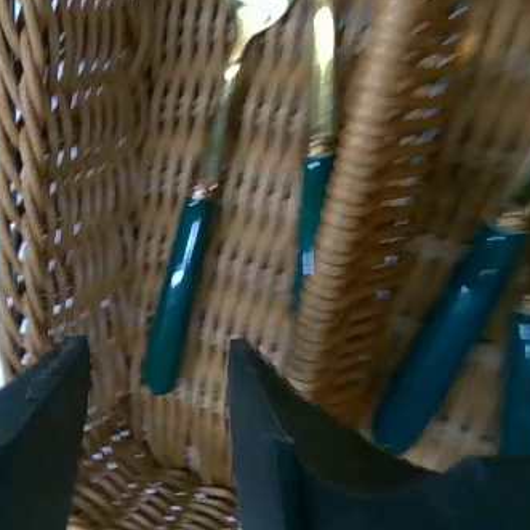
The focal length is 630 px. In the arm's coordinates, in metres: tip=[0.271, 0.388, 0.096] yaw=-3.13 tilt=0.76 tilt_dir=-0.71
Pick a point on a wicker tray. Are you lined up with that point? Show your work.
Wicker tray: at (466, 4)
Where the gripper would land if lowered straight down: (291, 261)
Error right in the picture ~ 0.045 m
Error up in the picture ~ 0.076 m
Picture right, in the arm's axes = (cos(yaw), sin(yaw)) = (cos(-3.13), sin(-3.13)) = (-1.000, -0.012)
Picture up, in the arm's axes = (-sin(yaw), cos(yaw)) = (0.012, -1.000)
Move = error right * picture right + error up * picture up = 0.045 * (-1.000, -0.012) + 0.076 * (0.012, -1.000) = (-0.044, -0.077) m
New position = tip + move = (0.271, 0.388) + (-0.044, -0.077) = (0.227, 0.311) m
Length of the move = sqrt((-0.044)**2 + (-0.077)**2) = 0.089 m
Lined up (within 0.02 m)? 0.089 >= 0.02, so no
